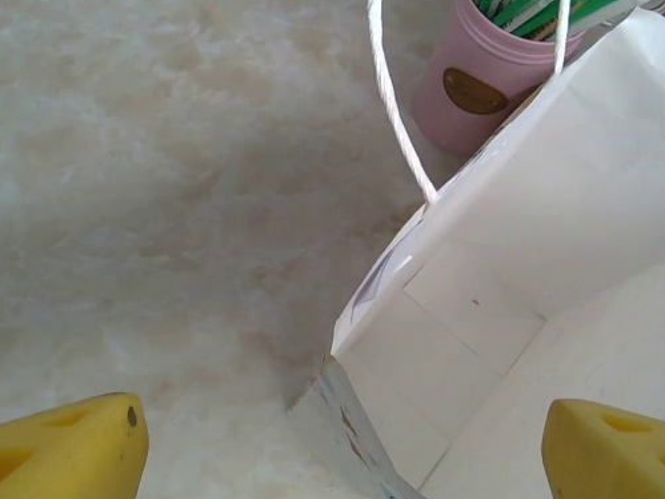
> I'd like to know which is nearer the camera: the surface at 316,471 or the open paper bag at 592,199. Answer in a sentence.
It looks like the open paper bag at 592,199 is nearer.
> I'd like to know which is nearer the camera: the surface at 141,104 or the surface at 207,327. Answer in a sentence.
It looks like the surface at 207,327 is nearer.
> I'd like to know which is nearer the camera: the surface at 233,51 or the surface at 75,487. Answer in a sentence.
It looks like the surface at 75,487 is nearer.
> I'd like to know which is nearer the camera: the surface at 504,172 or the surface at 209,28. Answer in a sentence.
It looks like the surface at 504,172 is nearer.
